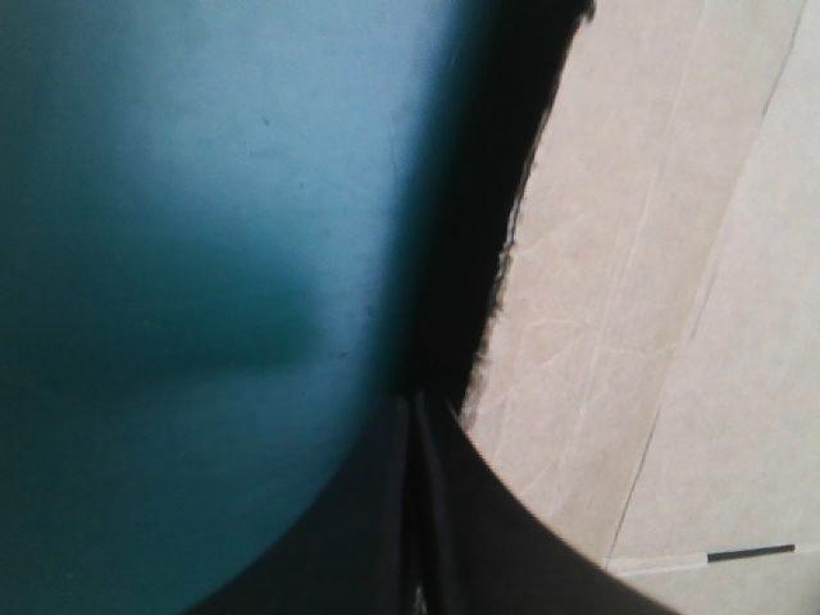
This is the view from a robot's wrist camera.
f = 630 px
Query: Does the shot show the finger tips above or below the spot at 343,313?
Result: below
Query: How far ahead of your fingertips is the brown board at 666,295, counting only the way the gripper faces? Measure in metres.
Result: roughly 0.078 metres
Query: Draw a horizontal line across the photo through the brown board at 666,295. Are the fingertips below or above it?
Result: below
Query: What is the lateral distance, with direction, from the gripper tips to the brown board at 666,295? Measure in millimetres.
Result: right 79 millimetres
